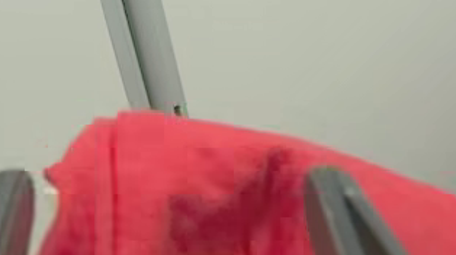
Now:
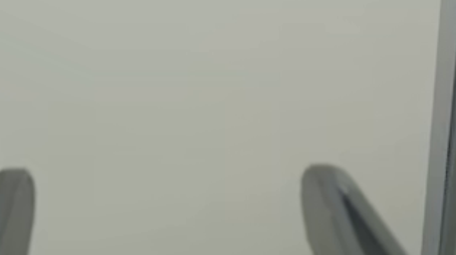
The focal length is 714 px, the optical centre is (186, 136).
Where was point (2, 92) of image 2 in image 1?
out of view
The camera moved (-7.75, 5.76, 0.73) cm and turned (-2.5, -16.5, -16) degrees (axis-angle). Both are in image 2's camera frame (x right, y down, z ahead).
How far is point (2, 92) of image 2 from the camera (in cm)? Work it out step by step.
In image 1: out of view, so can't triangulate
Depth ~ 59.0 cm
